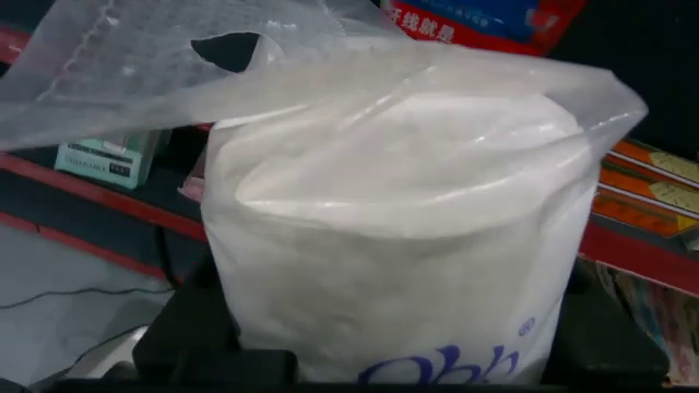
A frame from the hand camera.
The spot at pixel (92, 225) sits 43.5 in from the camera.
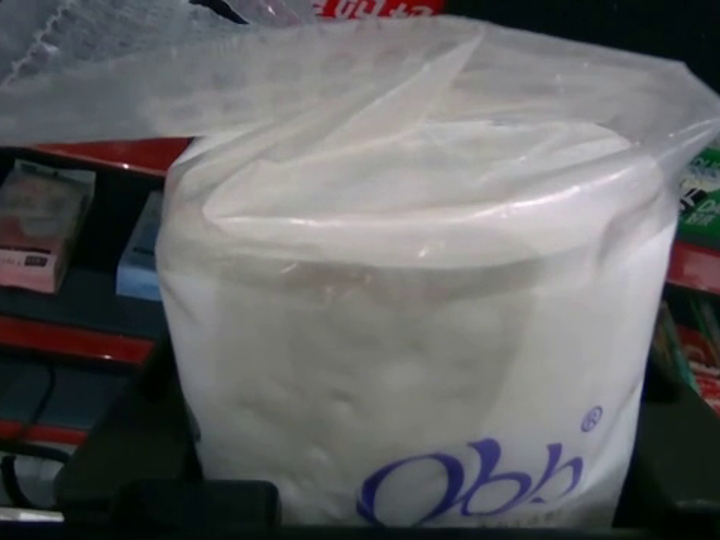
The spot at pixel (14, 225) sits 27.3 in from the camera.
